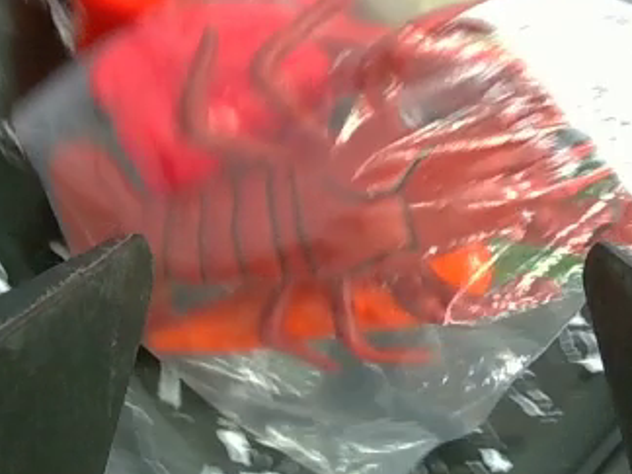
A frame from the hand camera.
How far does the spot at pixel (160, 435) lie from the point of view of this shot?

32.6 cm

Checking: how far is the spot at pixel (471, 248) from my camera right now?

25.0 cm

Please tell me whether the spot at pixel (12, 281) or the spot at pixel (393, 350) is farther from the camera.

the spot at pixel (12, 281)

